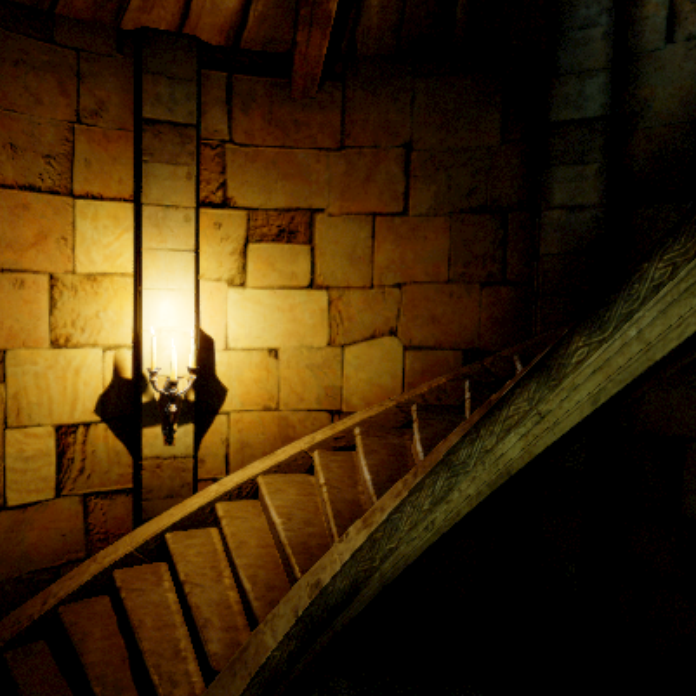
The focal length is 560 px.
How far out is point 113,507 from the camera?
480 cm

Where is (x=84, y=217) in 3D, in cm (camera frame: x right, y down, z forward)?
(-224, -111, 447)

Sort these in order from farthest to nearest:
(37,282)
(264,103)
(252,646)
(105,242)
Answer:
(264,103) → (105,242) → (37,282) → (252,646)

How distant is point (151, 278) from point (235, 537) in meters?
2.27

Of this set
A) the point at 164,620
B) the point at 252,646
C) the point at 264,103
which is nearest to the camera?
the point at 252,646

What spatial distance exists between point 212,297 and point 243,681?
3222 mm

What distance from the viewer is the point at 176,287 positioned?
4.78m

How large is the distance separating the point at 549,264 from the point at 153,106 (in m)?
3.67

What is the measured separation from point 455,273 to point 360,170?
51.9 inches

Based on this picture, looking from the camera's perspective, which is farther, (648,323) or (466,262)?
(466,262)

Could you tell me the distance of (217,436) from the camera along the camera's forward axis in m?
5.17

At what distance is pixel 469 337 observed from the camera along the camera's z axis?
5319 mm

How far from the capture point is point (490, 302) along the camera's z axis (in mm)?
5264

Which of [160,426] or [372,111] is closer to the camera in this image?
[160,426]

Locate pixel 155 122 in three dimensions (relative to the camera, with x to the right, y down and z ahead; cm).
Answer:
(-166, -195, 458)

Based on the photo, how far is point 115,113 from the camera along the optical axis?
4.54m

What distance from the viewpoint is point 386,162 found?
5.26 meters

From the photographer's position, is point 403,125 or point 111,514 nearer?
point 111,514

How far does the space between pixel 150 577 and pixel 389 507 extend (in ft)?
8.57

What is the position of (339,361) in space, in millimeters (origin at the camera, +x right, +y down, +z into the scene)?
(-94, 129, 5402)

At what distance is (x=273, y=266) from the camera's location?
17.1 ft

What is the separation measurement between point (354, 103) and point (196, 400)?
315cm

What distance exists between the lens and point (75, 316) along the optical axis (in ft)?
14.7
